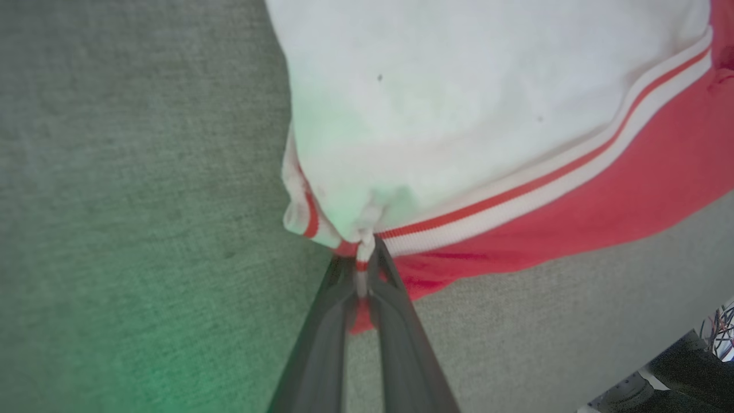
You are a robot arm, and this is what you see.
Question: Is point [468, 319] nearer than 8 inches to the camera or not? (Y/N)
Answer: Y

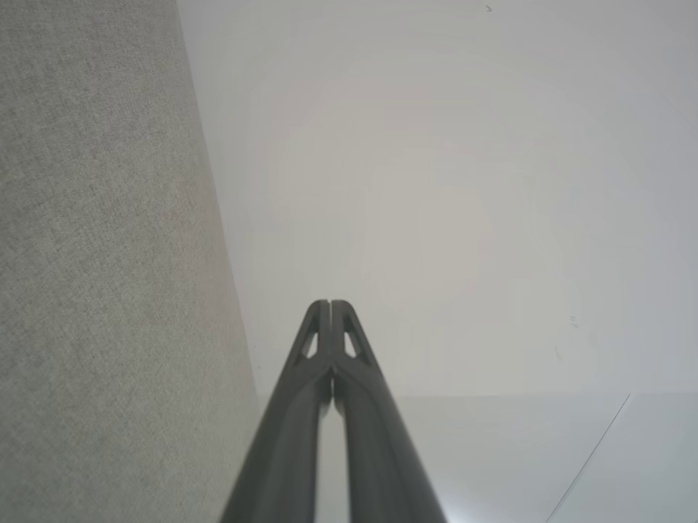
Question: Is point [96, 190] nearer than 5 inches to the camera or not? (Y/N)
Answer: N

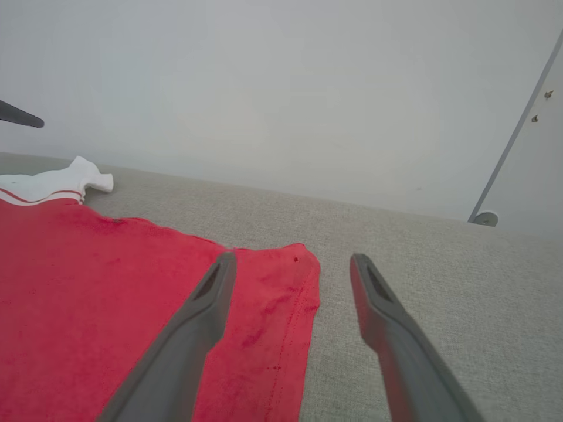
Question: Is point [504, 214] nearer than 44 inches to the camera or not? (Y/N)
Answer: Y

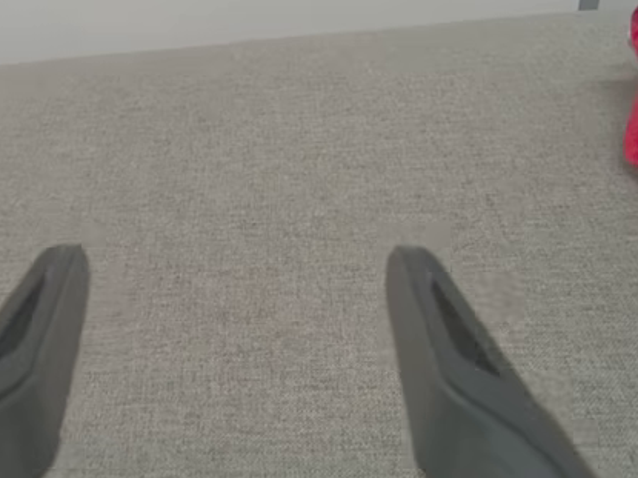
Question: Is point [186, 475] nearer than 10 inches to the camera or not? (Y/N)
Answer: Y

